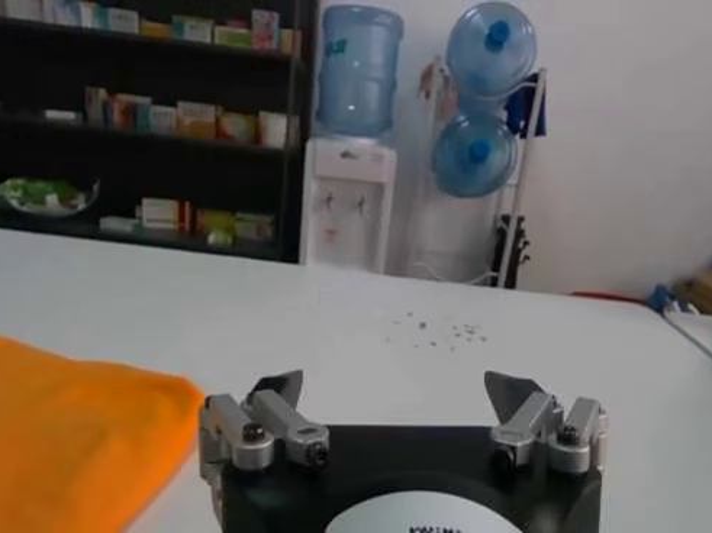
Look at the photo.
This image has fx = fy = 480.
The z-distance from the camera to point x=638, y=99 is 1.7 metres.
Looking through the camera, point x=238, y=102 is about 1.9 metres away.
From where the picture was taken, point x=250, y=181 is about 1.9 metres away.
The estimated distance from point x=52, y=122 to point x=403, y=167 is 1.3 metres.
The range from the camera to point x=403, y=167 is 1.9 metres.
